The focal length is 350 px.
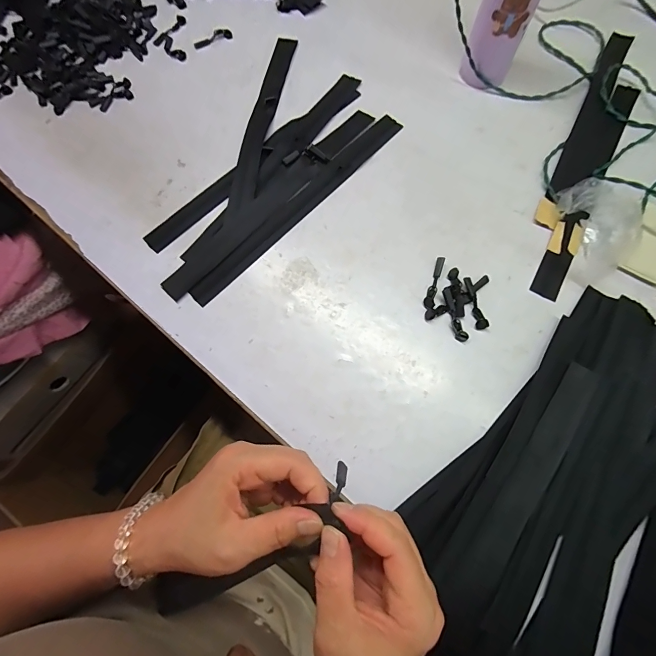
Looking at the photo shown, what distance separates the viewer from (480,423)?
36.9cm

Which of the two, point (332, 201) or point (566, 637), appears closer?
point (566, 637)

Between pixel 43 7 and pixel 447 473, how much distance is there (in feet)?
2.814

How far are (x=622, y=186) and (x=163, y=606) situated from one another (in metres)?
0.615

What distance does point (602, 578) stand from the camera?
322 millimetres

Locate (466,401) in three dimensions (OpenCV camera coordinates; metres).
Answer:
(0.147, 0.078, 0.376)

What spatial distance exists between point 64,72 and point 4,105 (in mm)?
96

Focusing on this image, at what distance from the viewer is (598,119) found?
18.28 inches

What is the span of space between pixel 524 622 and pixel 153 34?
0.859 meters

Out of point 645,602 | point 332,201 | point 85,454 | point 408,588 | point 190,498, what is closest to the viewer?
point 408,588

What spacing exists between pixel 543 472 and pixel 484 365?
0.113m

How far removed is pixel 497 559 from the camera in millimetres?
320

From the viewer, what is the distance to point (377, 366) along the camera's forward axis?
387 millimetres

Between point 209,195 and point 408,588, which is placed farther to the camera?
point 209,195

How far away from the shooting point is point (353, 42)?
1.730ft

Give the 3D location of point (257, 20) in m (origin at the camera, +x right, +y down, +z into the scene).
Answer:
(-0.107, -0.468, 0.540)

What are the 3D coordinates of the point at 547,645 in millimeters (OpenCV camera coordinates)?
(190, 274, 307)

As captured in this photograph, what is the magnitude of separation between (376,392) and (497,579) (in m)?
0.194

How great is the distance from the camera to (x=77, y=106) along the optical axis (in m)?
0.496

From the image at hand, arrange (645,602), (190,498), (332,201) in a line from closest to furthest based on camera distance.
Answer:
(190,498)
(645,602)
(332,201)

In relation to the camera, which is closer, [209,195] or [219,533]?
[219,533]

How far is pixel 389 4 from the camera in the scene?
0.546 meters

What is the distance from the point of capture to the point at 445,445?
1.193ft
